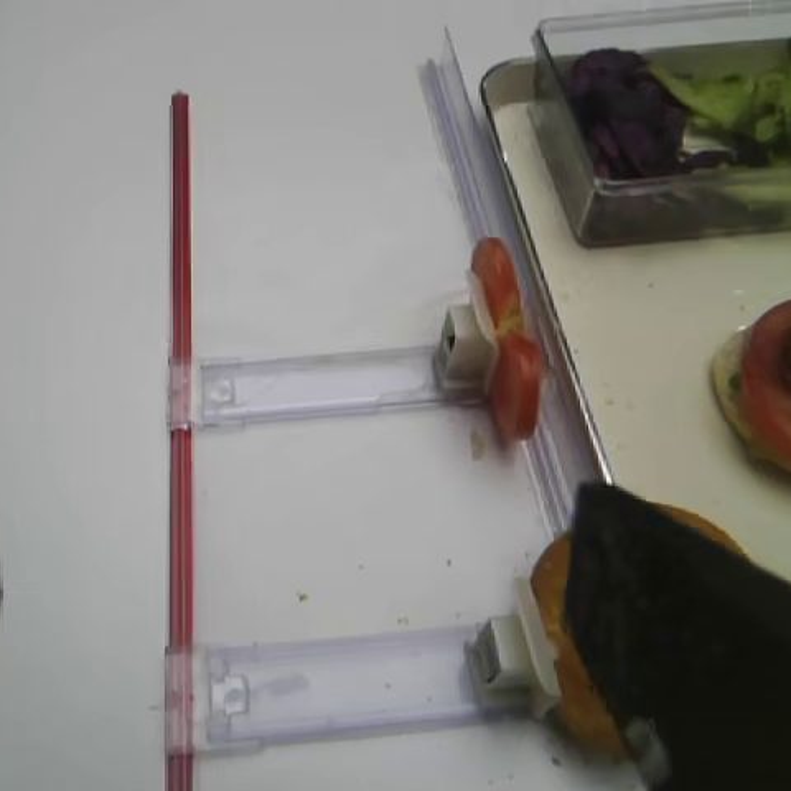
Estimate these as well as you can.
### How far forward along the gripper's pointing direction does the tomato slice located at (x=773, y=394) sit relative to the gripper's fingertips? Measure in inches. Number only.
8.5

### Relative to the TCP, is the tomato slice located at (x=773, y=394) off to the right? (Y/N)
Y

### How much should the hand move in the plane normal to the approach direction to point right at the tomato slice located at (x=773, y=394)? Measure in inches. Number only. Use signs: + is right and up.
(8.4, -2.9)

